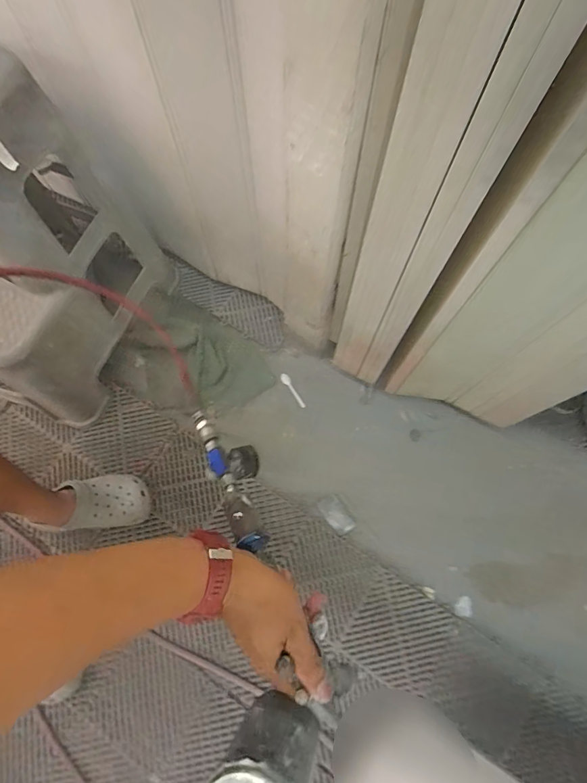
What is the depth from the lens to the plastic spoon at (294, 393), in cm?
110.9
